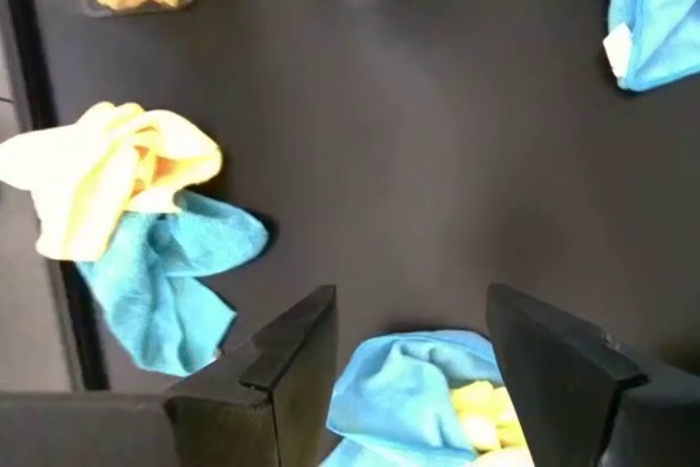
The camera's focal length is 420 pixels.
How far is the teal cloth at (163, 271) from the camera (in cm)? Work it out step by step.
Physical span ~ 16.1 cm
Edge pixels: (130, 352), (196, 194)
Span in the image = sqrt((196 - 130)**2 + (352 - 194)**2) = 171 px
Depth = focal length * physical span / span in the image = 420 * 16.1 / 171 = 39.5 cm
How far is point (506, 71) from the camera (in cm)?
31.2
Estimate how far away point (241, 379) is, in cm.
6.1
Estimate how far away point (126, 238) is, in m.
0.37
